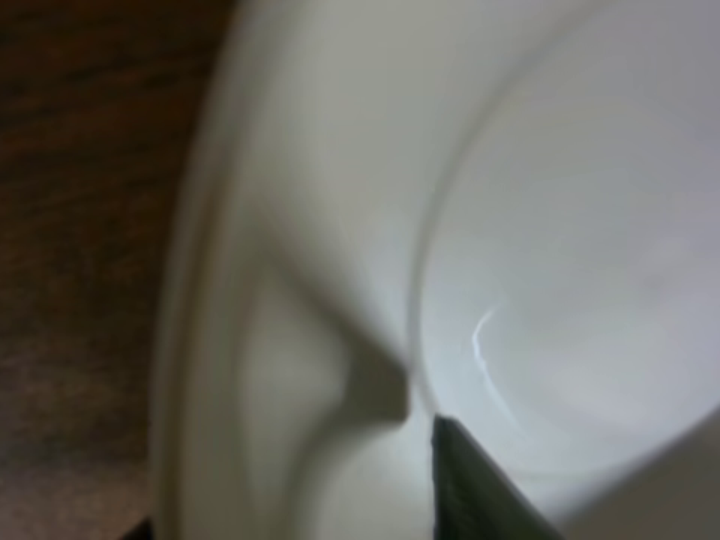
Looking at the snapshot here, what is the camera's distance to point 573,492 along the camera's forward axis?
143 millimetres

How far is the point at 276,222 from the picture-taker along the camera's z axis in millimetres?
85

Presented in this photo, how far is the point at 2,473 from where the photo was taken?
80 mm

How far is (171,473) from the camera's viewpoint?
0.303 feet

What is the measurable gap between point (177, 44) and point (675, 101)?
0.101 metres

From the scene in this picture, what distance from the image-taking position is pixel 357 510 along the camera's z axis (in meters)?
0.113

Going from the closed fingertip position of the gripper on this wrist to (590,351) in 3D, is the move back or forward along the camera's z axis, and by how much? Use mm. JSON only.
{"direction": "forward", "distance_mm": 31}

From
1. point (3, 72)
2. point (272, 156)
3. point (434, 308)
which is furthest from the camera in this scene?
point (434, 308)

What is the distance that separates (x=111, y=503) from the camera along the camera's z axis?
90 millimetres

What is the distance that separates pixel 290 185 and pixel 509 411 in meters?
0.079

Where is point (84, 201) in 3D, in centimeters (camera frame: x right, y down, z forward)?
(-4.1, -1.0, 7.0)

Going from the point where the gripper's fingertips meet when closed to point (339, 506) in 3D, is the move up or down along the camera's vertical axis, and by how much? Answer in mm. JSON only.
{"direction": "down", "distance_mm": 20}

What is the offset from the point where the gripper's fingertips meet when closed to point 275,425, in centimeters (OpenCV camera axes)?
(-1.2, -0.3, 0.3)

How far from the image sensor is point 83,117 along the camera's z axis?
0.066 metres

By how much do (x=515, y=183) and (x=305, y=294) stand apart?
4.9 cm

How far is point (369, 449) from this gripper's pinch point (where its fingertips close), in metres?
0.017

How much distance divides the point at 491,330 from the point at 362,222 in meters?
0.042

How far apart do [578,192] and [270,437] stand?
0.083m

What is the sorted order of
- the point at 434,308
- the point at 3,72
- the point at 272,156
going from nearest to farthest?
1. the point at 3,72
2. the point at 272,156
3. the point at 434,308

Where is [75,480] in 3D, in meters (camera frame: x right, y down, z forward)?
(-0.052, 0.038, 0.086)

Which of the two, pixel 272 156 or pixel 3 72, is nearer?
pixel 3 72

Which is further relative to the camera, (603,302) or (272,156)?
(603,302)

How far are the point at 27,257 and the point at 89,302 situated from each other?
0.011 meters

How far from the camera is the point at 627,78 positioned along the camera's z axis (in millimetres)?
100

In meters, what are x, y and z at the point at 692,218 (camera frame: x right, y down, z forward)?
(0.081, -0.013, 0.122)

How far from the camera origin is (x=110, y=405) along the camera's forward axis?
0.271ft

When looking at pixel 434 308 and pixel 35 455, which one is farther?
pixel 434 308
